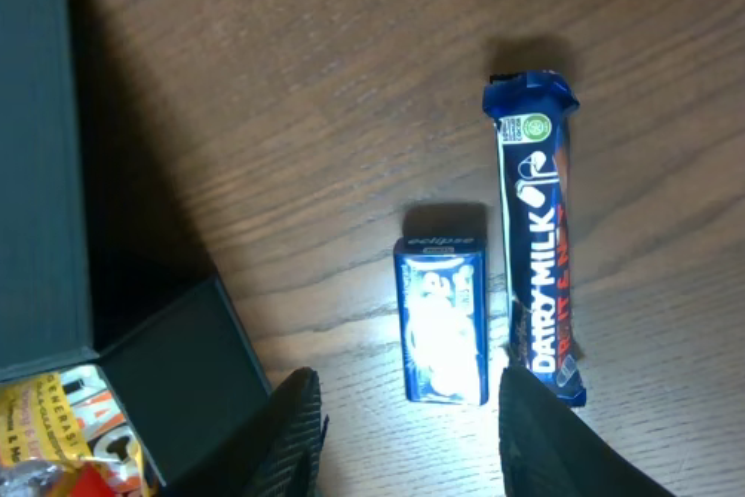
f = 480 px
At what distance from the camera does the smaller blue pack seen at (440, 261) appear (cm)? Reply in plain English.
Close to 20.0 cm.
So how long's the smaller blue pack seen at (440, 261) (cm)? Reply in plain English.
7.7 cm, roughly.
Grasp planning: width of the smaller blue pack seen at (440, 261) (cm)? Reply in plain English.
Something like 3.7 cm.
